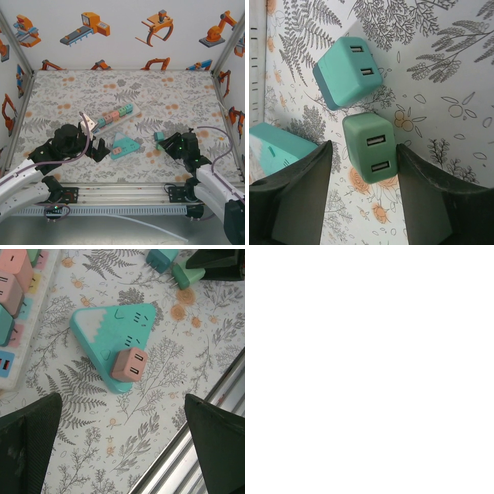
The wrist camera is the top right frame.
How far would the fingers have to move in a straight line to touch the loose green plug at (370, 148), in cm?
approximately 1.8 centimeters
Side of the teal plug at (347, 71) with respect to the end effector: left or right?
left
Can you tell how far the teal plug at (347, 71) is from the camera, in cm?
approximately 13.6 centimeters
